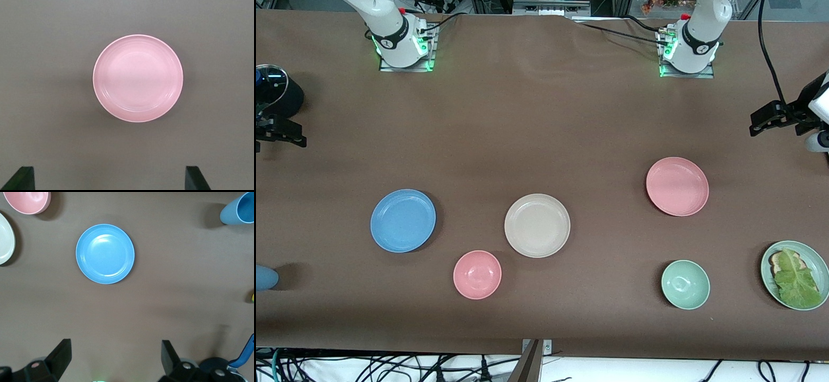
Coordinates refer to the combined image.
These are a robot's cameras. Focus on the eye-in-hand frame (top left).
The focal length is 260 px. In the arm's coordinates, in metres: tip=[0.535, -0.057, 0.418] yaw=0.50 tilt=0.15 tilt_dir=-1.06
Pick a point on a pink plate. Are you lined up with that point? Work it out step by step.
Pink plate: pixel (138, 78)
Going straight down, the gripper lands at: (121, 60)
Error right in the picture ≈ 0.037 m
Error up in the picture ≈ -0.043 m
Picture right, in the arm's axes = (cos(yaw), sin(yaw)) = (cos(0.50), sin(0.50)) = (0.878, 0.479)
Picture up, in the arm's axes = (-sin(yaw), cos(yaw)) = (-0.479, 0.878)
Move = error right · picture right + error up · picture up = 0.037 · (0.878, 0.479) + (-0.043) · (-0.479, 0.878) = (0.053, -0.020) m
Target = tip + move = (0.535, -0.057) + (0.053, -0.020) = (0.588, -0.077) m
Length of the move = √(0.053² + (-0.020)²) = 0.057 m
Lined up (within 0.02 m)? 0.057 ≥ 0.02, so no
